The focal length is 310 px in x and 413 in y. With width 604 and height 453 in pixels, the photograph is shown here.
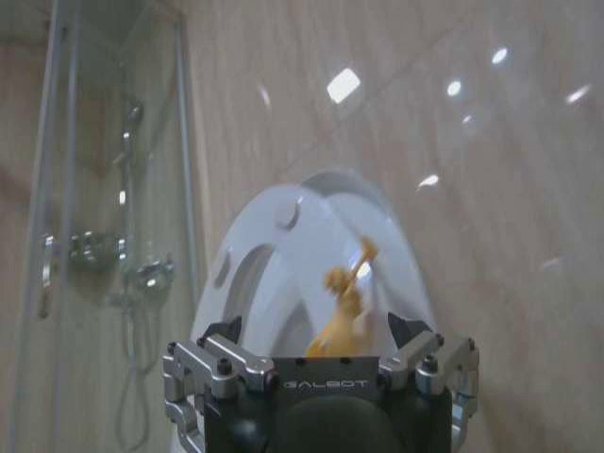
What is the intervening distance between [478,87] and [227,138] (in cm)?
77.7

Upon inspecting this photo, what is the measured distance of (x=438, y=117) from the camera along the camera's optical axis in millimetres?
594

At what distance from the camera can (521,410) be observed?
450 millimetres

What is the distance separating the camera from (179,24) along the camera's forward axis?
1374mm

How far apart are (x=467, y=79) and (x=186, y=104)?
1044mm

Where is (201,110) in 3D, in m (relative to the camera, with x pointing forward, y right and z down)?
(1.199, -0.400, -0.352)

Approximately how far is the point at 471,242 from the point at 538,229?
95 mm

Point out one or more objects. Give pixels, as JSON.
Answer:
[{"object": "lid", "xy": [397, 273]}]

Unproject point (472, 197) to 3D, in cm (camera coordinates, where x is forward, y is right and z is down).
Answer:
(53.6, 29.7, -4.3)

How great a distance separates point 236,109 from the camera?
1.057 m

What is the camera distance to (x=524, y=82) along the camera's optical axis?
50.7 centimetres

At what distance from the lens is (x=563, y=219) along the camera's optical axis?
1.462ft

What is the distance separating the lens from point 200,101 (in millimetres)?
1212

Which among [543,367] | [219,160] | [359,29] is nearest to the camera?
[543,367]

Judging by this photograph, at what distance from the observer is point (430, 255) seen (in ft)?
1.858

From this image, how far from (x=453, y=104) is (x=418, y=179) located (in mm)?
122

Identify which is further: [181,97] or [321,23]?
[181,97]

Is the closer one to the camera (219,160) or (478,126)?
(478,126)
